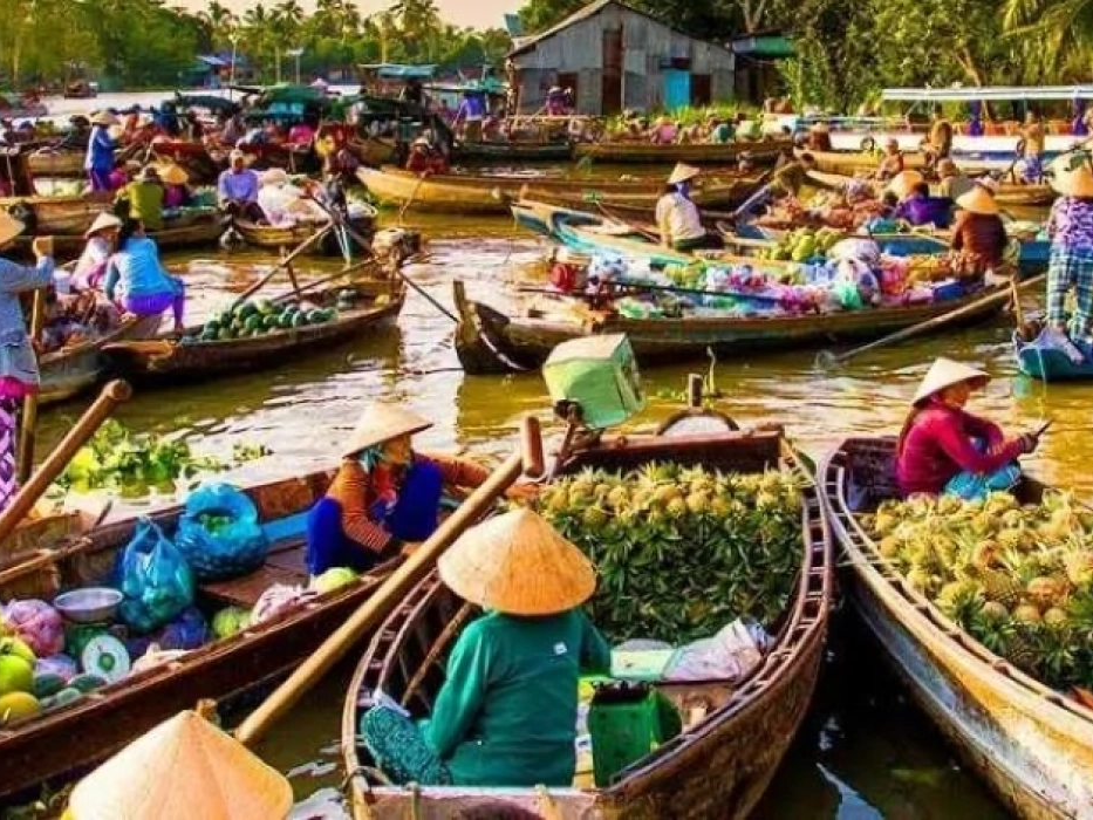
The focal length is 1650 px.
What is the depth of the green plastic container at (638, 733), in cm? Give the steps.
Opposite edges: (607, 682), (607, 785)
Physical span ≈ 31.4 cm
Apparent span = 785 − 682 = 103 px
Depth = focal length × physical span / apparent span = 1650 × 31.4 / 103 = 503.0 cm
